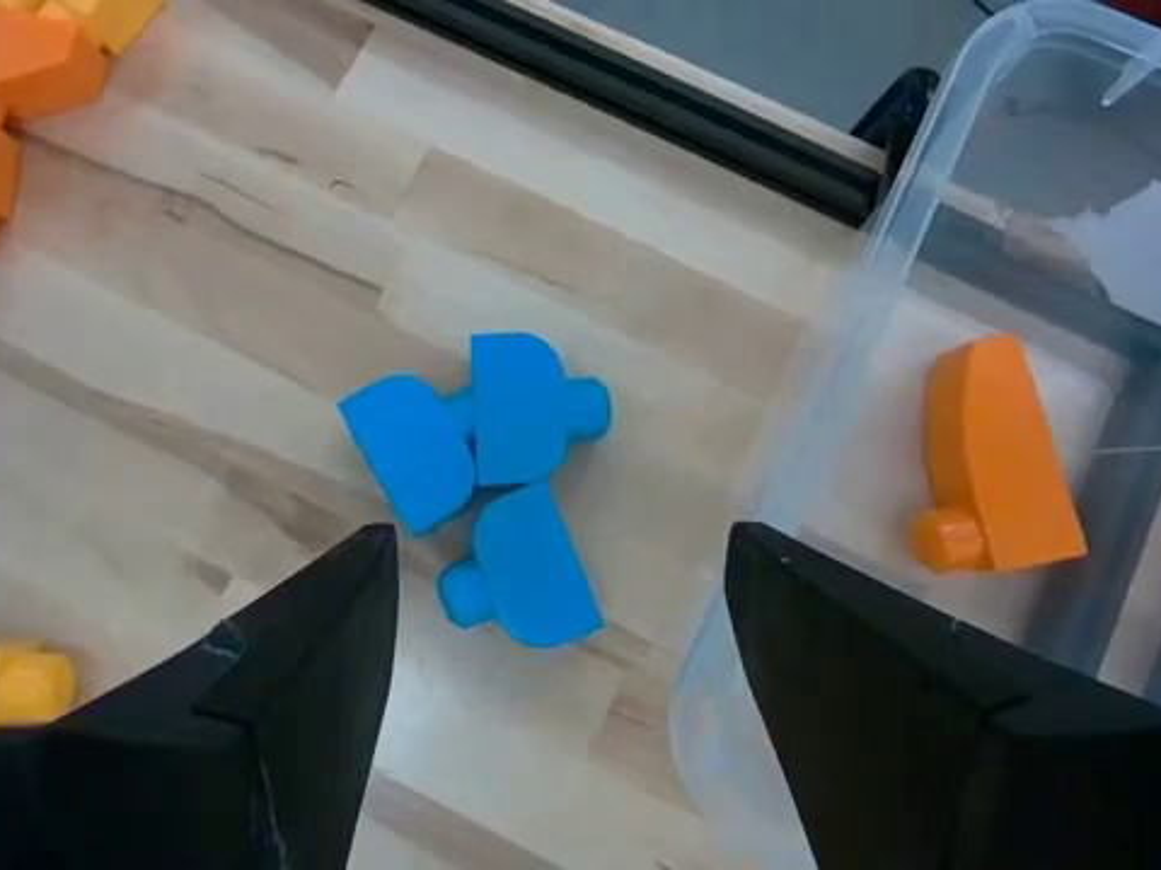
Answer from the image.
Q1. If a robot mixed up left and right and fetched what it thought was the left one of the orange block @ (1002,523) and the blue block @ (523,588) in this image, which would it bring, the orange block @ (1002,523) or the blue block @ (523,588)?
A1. the orange block

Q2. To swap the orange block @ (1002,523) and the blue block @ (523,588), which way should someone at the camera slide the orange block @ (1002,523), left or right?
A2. left

